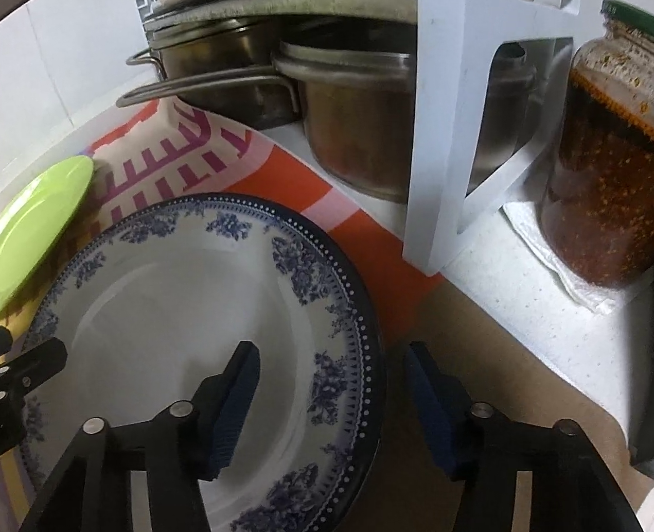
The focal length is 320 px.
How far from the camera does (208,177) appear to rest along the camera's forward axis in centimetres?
22.3

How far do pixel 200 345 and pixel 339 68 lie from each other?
0.14 m

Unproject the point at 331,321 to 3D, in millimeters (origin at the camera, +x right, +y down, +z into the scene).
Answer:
(2, 23, 131)

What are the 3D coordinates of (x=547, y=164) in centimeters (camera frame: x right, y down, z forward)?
(15.8, -7.2, 17.9)

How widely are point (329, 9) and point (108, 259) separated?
0.18 m

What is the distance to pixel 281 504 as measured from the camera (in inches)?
3.46

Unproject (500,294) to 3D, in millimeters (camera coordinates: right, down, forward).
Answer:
(87, 15, 141)

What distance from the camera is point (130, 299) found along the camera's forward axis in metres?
0.16

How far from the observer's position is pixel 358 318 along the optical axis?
128mm

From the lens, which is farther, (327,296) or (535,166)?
(535,166)

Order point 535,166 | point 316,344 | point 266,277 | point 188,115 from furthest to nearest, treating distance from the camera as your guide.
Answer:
1. point 188,115
2. point 535,166
3. point 266,277
4. point 316,344

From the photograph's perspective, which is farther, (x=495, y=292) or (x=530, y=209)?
(x=530, y=209)

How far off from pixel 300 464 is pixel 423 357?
0.06m

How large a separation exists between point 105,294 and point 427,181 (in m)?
0.18

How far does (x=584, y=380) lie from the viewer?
0.352ft

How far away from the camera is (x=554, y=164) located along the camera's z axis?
0.14 meters

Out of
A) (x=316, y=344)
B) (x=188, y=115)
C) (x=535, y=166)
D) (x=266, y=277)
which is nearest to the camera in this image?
(x=316, y=344)

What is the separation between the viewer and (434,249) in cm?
11.8

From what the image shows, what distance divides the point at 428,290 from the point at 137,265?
0.17m

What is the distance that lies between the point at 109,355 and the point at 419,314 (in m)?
0.16

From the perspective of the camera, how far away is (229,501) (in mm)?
92

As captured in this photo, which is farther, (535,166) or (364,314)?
(535,166)

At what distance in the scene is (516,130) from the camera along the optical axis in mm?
148
